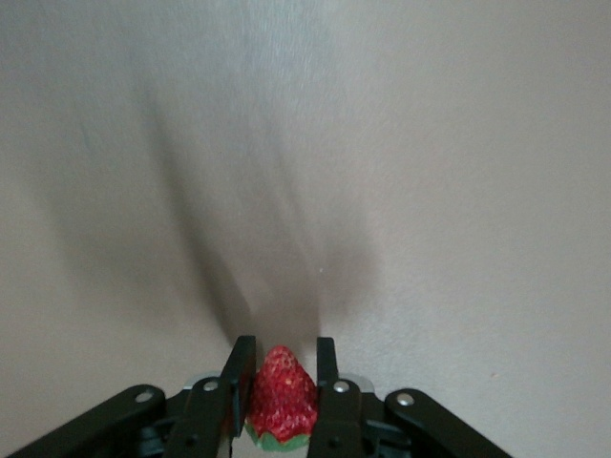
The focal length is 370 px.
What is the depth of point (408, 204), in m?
0.17
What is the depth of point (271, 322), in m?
0.17
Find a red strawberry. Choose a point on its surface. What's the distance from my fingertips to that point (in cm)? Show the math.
Where the fingertips would meet: pixel (285, 372), depth ~ 16.4 cm
Red strawberry: pixel (283, 410), depth ~ 13.3 cm
Ahead = object depth - fingertip depth = 13.3 - 16.4 = -3.1 cm
Right of the fingertips ~ 0.1 cm
Down from the fingertips ~ 0.2 cm
Distance = sqrt(ahead**2 + right**2 + down**2) = sqrt((-3.1)**2 + 0.1**2 + 0.2**2) = 3.1 cm
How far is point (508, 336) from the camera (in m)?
0.17
